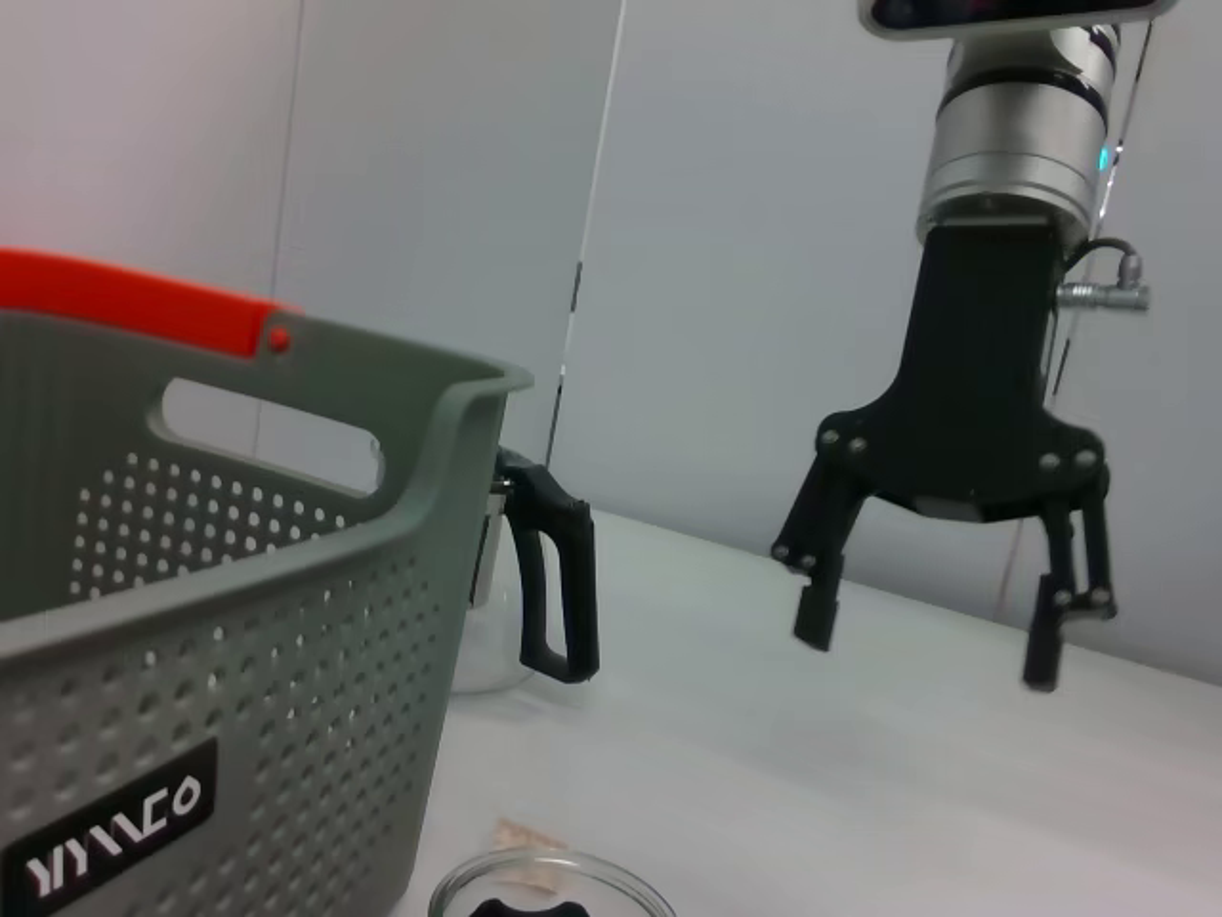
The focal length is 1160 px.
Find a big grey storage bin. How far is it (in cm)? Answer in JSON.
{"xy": [231, 631], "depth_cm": 27.0}
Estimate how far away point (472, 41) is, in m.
0.757
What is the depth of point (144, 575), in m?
0.477
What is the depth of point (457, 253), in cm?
80.2
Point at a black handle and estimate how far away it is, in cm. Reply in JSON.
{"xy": [537, 505], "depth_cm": 56.6}
